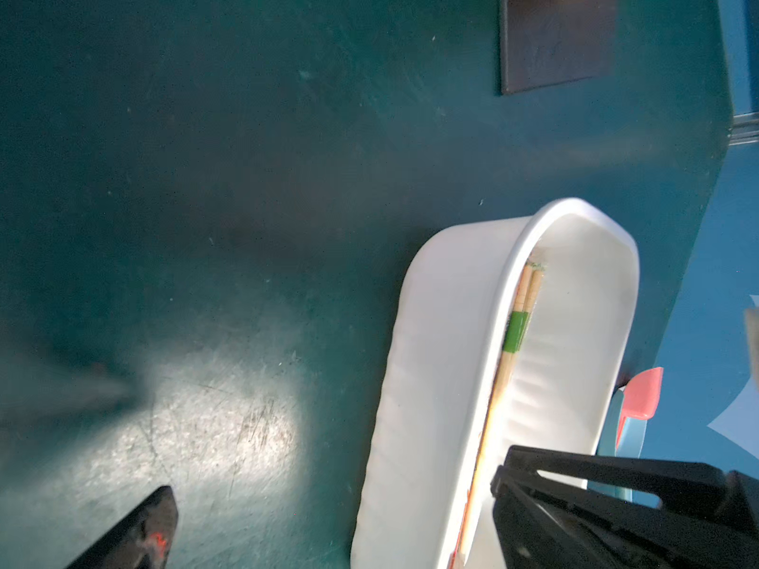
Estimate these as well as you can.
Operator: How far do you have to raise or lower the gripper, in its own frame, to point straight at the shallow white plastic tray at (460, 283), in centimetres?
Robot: Go 3.4 centimetres up.
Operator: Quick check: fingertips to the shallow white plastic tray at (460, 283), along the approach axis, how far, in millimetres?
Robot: About 56 millimetres, forward only.
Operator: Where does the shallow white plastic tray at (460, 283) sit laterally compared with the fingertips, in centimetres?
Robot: Roughly 5.0 centimetres to the right.
